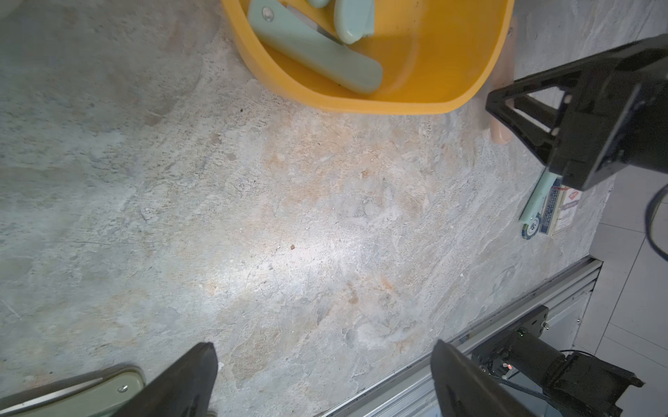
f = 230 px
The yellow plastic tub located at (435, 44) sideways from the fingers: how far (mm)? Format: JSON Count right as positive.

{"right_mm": 80}

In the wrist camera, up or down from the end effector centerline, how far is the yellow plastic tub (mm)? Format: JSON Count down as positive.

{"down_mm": -117}

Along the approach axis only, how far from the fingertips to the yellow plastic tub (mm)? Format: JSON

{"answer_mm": 143}

